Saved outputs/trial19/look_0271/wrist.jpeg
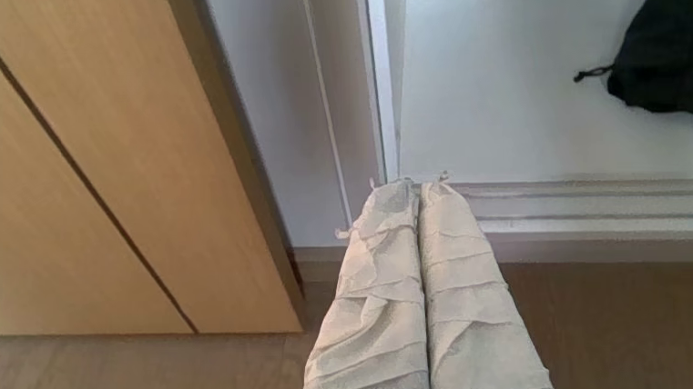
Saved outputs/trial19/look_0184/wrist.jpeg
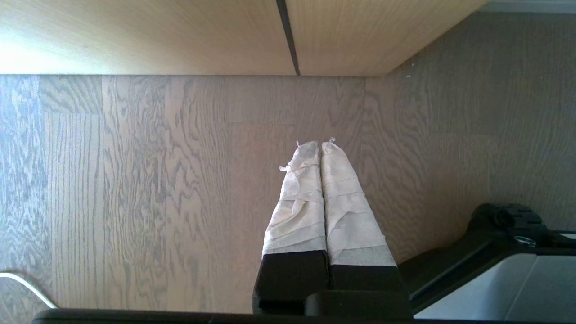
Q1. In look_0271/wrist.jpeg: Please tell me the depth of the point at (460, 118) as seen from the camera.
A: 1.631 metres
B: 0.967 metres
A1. B: 0.967 metres

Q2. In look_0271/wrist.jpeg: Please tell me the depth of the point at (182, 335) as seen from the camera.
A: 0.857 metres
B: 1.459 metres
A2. A: 0.857 metres

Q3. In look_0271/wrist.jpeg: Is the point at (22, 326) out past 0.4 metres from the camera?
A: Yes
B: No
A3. A: Yes

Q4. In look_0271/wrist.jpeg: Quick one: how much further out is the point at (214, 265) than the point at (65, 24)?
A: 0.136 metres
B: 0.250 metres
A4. B: 0.250 metres

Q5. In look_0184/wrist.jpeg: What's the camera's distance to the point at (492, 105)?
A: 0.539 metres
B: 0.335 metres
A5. A: 0.539 metres

